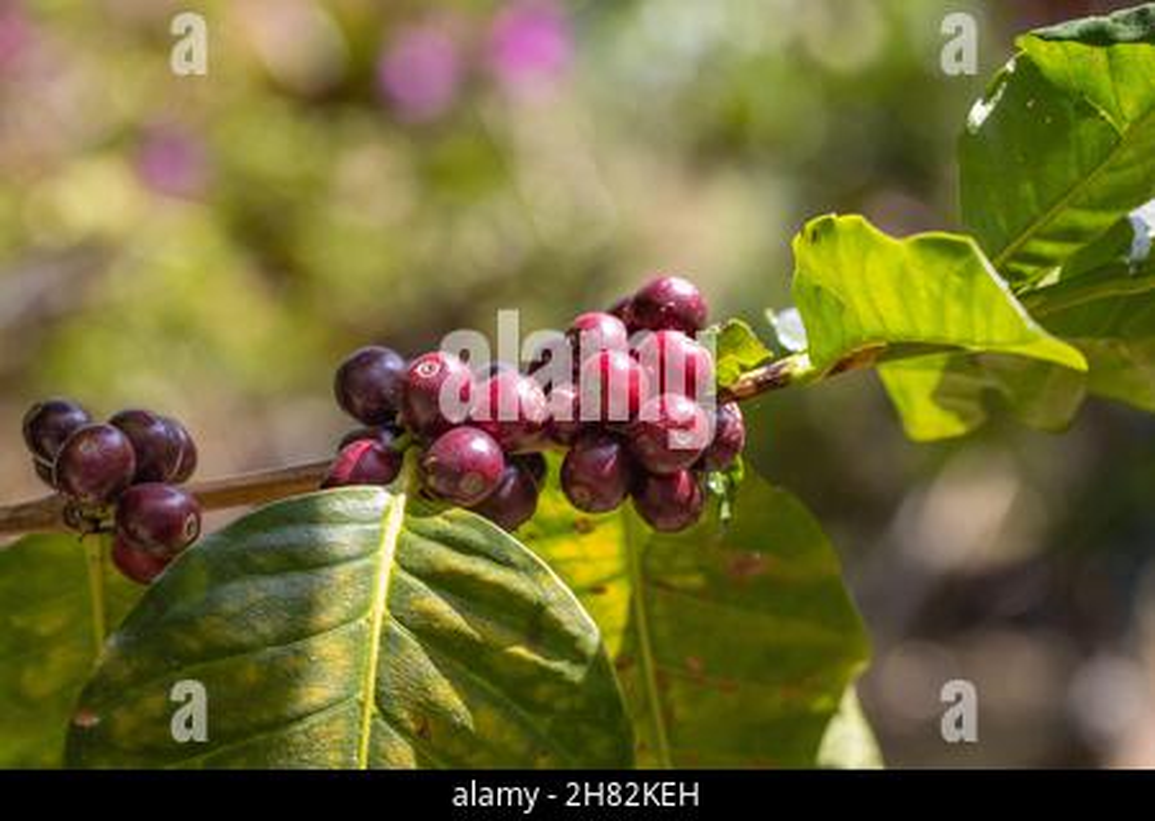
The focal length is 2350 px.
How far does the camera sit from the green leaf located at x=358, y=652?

Depth: 35.8 cm.

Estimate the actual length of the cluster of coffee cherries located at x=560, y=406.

I'd say 6.2 cm.

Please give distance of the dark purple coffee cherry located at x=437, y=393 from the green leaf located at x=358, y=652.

About 4.3 cm, straight-line.

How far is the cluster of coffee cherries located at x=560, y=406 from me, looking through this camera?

About 37.5 cm.

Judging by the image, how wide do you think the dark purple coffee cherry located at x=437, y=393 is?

It measures about 1.3 cm.

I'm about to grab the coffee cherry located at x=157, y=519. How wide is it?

Around 1.3 cm across.

